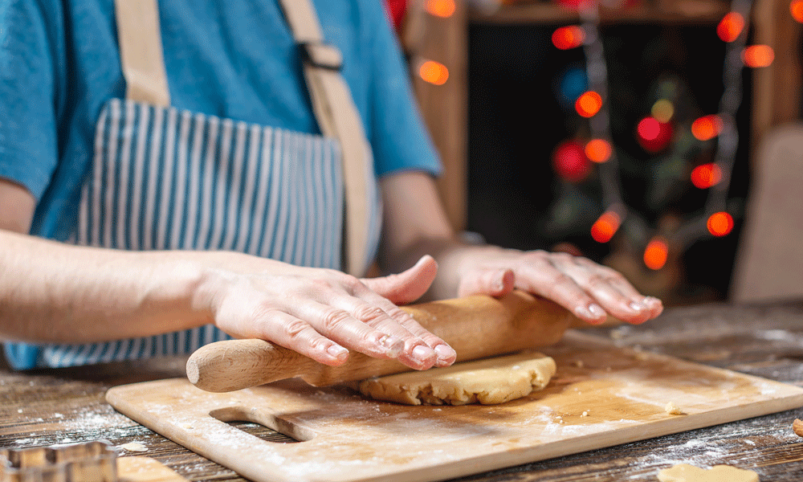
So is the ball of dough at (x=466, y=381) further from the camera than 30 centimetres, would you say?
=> Yep
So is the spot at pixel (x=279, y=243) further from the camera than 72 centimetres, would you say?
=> Yep
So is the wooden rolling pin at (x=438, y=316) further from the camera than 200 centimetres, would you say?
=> Nope
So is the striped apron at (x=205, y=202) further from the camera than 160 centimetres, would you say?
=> Nope
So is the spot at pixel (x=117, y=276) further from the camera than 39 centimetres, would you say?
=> Yep
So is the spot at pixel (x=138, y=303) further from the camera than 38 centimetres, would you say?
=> Yep
